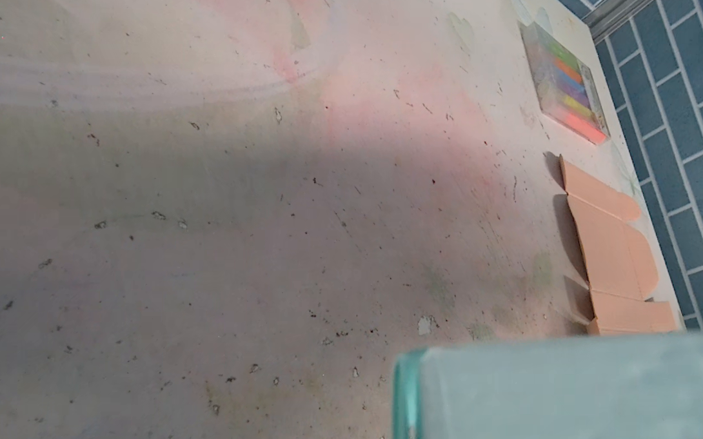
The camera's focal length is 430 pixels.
nearer the camera, pixel (206, 350) or pixel (554, 178): pixel (206, 350)
farther one between pixel (226, 247) and pixel (142, 396): pixel (226, 247)
pixel (202, 323) ↔ pixel (142, 396) distance: 34 millimetres
estimated depth of pixel (492, 69): 452 millimetres
